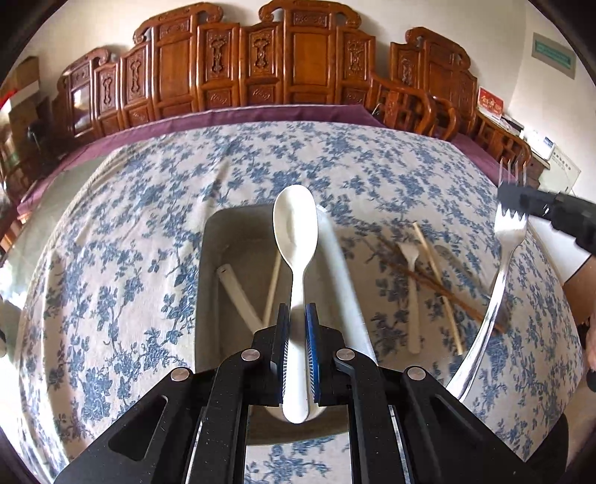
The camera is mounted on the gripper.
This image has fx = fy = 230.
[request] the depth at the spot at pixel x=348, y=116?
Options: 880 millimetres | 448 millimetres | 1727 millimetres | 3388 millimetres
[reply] 880 millimetres
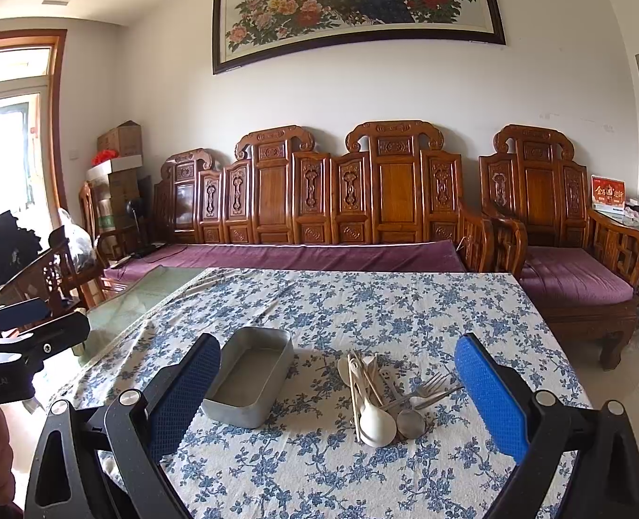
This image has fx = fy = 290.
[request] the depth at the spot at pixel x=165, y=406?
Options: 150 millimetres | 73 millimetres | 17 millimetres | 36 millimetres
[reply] 73 millimetres
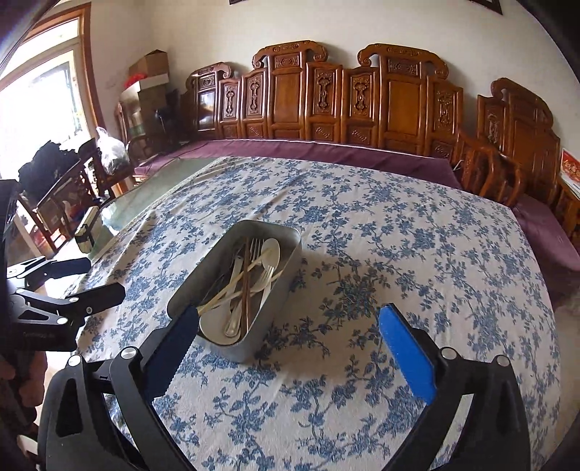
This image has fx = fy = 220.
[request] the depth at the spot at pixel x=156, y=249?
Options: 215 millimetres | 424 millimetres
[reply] 424 millimetres
